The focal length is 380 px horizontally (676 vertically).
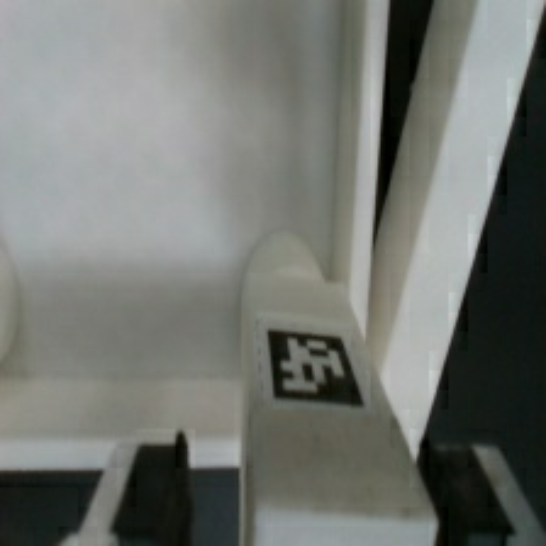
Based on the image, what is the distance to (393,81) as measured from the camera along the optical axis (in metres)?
0.144

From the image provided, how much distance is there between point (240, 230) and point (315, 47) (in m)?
0.047

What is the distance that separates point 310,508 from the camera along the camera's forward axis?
0.064 m

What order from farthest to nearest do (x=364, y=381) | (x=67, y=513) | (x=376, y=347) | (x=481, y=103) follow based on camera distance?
1. (x=67, y=513)
2. (x=376, y=347)
3. (x=481, y=103)
4. (x=364, y=381)

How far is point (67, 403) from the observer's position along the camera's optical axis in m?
0.144

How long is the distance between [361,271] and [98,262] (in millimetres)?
97

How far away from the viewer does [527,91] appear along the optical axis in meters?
0.149

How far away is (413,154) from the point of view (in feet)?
0.450

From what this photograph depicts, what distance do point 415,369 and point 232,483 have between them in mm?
83

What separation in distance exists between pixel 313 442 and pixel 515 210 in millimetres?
127

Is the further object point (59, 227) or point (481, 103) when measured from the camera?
point (59, 227)

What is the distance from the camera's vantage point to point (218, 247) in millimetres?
148

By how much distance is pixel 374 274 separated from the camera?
0.489 ft

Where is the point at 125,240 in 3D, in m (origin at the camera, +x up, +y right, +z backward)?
(0.006, -0.057, -0.145)

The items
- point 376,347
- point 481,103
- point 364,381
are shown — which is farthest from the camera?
point 376,347

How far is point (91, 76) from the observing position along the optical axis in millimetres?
134

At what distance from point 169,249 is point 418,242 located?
0.295ft

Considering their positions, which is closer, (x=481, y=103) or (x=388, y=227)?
(x=481, y=103)

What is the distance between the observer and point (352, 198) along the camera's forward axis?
0.127 m

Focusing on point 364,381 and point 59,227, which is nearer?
point 364,381

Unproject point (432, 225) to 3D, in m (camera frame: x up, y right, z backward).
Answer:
(0.008, 0.051, -0.127)

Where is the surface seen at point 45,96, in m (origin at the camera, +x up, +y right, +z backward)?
(0.034, -0.080, -0.133)
